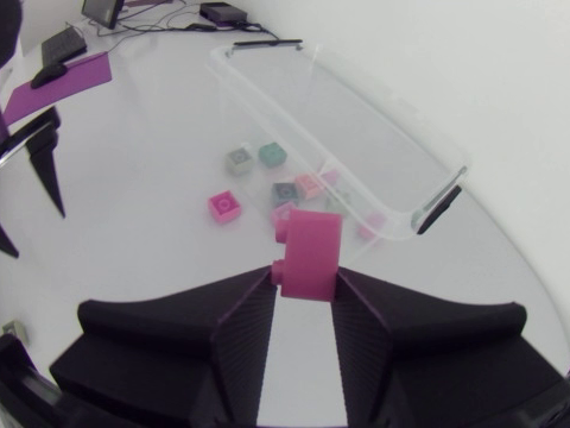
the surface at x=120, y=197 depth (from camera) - 32.9 cm.
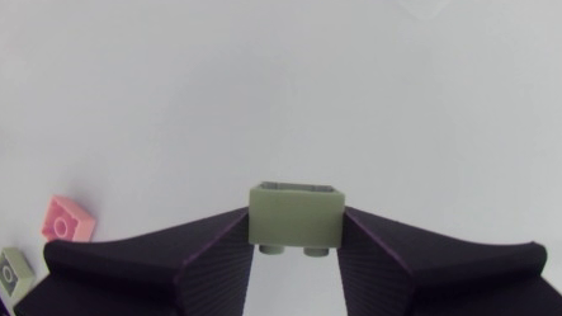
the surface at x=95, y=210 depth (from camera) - 16.9 cm.
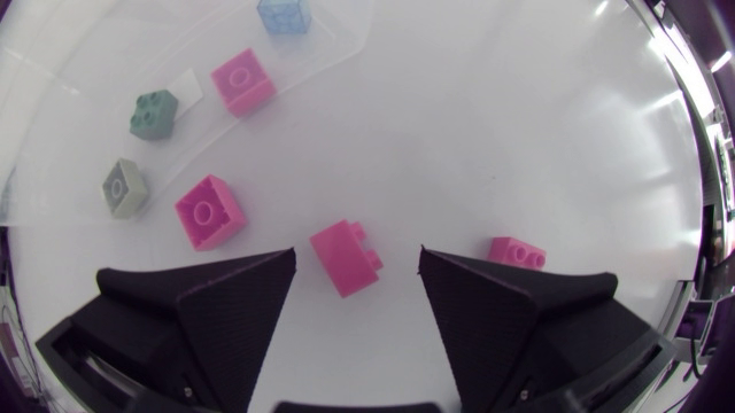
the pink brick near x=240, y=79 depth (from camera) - 13.5 cm.
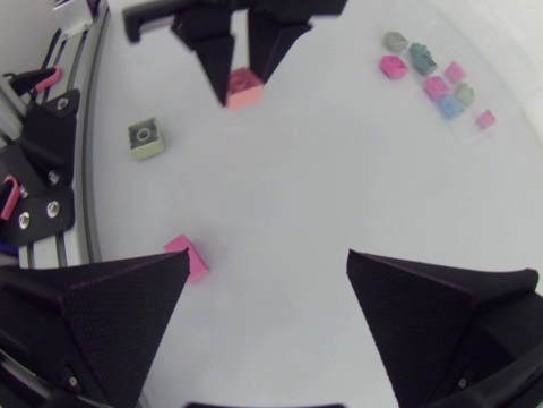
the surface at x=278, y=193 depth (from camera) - 23.4 cm.
